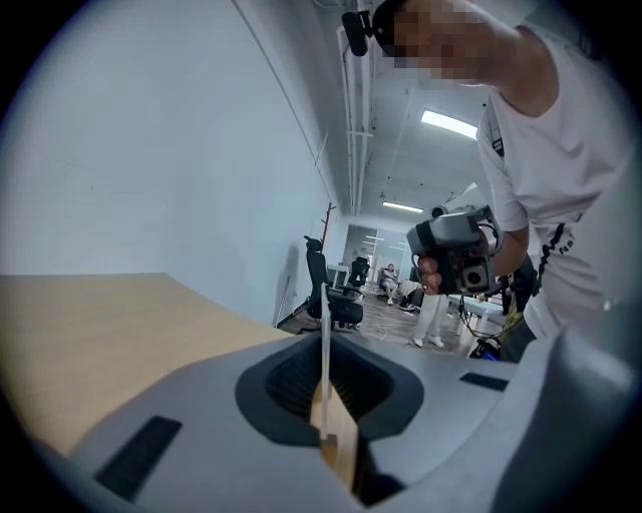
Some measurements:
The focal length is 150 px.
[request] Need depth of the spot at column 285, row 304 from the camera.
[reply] ~1.80 m
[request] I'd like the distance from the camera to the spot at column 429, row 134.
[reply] ~2.10 m
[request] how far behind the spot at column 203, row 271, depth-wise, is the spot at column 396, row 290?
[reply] ~3.82 m
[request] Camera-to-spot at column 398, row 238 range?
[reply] ~4.51 m
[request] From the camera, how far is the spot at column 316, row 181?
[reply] ~2.00 m
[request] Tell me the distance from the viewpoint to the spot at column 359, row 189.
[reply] ~3.46 m
